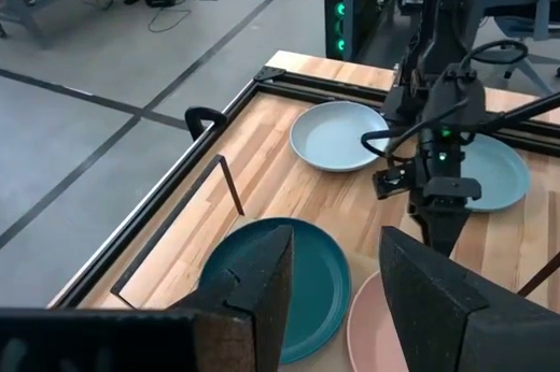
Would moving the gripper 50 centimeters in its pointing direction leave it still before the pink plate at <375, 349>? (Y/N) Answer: N
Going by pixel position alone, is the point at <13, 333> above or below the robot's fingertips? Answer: Below
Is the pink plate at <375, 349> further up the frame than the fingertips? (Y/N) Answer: N
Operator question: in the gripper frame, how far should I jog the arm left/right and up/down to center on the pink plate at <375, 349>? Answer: Right by 6.9 centimeters, down by 28.0 centimeters
